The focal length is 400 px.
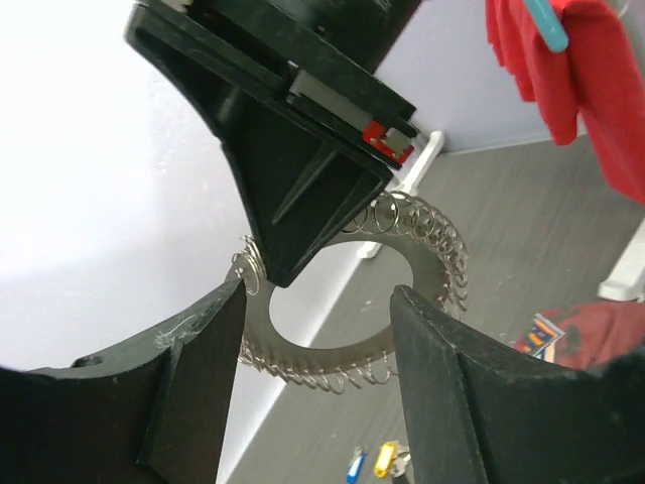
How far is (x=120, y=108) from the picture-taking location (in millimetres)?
688

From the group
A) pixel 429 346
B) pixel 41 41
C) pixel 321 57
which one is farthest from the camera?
pixel 41 41

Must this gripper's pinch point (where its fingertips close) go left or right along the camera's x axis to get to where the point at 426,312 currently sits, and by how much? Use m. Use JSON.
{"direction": "right", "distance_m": 0.031}

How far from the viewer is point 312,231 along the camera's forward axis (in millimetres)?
172

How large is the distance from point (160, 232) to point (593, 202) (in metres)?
0.713

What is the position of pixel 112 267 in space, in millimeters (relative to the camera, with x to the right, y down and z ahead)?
(-375, 43, 700)

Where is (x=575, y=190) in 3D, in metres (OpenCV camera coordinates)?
(0.385, -0.082, 0.595)

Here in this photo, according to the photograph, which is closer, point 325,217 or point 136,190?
point 325,217

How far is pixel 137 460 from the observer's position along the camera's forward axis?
68mm

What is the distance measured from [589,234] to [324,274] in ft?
1.717

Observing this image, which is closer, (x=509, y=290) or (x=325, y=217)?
(x=325, y=217)

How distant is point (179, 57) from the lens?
124mm

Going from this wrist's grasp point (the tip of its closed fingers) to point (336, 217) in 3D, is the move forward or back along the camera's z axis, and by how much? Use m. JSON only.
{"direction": "forward", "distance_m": 0.018}

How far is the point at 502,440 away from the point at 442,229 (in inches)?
6.11

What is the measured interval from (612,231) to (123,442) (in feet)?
2.023

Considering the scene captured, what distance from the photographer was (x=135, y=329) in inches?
28.55

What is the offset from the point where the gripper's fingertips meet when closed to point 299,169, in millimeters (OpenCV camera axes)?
(-7, -46, 6)

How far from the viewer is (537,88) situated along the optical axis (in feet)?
1.061

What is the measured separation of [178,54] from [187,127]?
676mm

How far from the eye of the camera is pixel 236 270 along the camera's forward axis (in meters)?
0.192

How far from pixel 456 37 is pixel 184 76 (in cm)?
71.5

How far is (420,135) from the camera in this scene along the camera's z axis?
0.997 m

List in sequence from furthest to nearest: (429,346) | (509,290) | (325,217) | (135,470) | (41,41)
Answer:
1. (41,41)
2. (509,290)
3. (325,217)
4. (429,346)
5. (135,470)

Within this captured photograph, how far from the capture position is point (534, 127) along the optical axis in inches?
29.83

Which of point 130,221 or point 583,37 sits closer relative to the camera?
point 583,37

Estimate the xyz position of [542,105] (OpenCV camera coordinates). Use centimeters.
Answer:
(19.0, -11.9, 33.8)

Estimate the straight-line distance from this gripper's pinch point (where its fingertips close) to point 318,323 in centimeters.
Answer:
76.2
